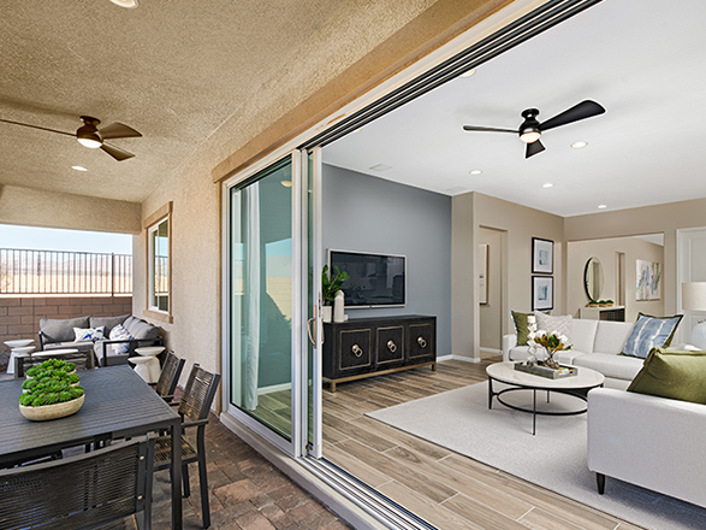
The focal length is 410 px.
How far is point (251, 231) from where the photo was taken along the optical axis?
3.23 m

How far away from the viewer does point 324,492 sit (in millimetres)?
2217

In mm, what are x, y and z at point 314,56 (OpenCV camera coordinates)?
(-216, -1185, 2323)

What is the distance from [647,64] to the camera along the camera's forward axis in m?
2.64

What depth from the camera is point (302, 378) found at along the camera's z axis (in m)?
2.63

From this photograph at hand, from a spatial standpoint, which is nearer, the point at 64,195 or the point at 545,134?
the point at 545,134

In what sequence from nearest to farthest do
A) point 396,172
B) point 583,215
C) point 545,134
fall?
point 545,134
point 396,172
point 583,215

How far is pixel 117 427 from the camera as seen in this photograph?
1.68m

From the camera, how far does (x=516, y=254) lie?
6856mm

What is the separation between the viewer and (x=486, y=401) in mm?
4022

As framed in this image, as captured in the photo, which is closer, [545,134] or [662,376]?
[662,376]

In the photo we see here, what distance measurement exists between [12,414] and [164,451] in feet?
2.15

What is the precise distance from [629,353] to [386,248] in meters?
3.06

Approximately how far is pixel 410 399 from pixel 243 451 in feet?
6.02

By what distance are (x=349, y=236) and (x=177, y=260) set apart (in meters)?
2.02

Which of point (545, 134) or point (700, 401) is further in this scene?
point (545, 134)

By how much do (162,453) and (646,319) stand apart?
4.89 metres

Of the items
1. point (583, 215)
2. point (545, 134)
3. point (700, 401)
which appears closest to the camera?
point (700, 401)

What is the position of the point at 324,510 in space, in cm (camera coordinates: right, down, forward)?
(-15, 130, 216)

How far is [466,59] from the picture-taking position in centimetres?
156

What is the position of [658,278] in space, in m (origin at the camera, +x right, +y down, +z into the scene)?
(8.65, 0.39, 11.26)

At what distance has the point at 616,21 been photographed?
2.22m

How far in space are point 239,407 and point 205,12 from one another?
281 centimetres
